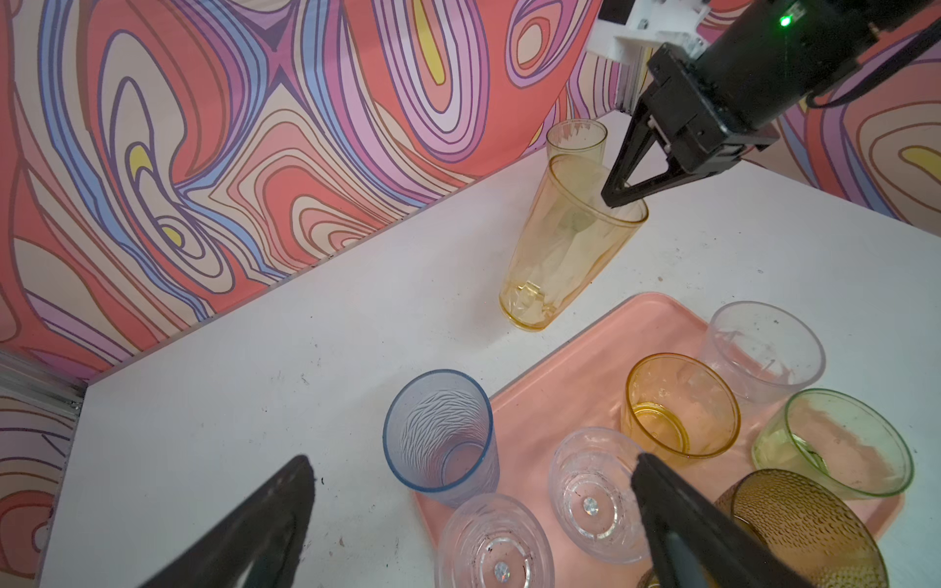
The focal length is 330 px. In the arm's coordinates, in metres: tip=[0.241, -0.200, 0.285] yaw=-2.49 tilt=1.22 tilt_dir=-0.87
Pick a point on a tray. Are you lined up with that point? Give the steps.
Tray: pixel (566, 395)
Where the gripper would land if it went straight down: (512, 571)
Gap right in the picture: about 0.076 m
Gap up in the picture: about 0.147 m
Picture right, in the arm's axes = (cos(yaw), sin(yaw)) = (cos(-2.49), sin(-2.49)) = (-0.795, -0.606)
Picture up, in the arm's axes = (-sin(yaw), cos(yaw)) = (0.606, -0.795)
Move = gap right * picture right + gap up * picture up = 0.076 * (-0.795, -0.606) + 0.147 * (0.606, -0.795) = (0.029, -0.163) m
New position = tip + move = (0.241, -0.200) + (0.029, -0.163) = (0.270, -0.363) m
Length of the move = sqrt(0.029^2 + (-0.163)^2) = 0.166 m
Lined up (within 0.02 m)? 0.166 >= 0.02, so no
